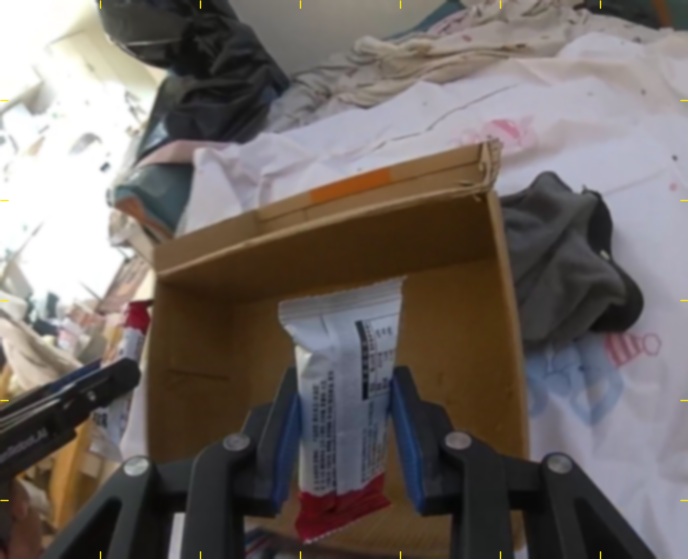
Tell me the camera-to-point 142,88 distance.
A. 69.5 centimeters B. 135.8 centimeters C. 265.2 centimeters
C
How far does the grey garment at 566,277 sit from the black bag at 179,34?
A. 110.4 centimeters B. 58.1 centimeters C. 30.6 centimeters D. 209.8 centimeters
A
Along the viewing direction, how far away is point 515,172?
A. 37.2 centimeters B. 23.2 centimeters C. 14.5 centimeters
A
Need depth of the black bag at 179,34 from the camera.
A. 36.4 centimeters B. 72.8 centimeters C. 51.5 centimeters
B
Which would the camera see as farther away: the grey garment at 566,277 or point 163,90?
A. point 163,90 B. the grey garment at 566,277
A
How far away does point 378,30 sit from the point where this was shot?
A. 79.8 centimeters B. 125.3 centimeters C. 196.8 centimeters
B
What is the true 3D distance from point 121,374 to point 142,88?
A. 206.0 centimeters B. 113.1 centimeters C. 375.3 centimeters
C
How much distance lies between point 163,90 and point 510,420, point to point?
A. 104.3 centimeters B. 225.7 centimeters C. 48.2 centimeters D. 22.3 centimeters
A
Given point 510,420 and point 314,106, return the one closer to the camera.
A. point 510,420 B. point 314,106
A
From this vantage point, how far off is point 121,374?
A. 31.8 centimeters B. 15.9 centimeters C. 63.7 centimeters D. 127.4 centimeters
B
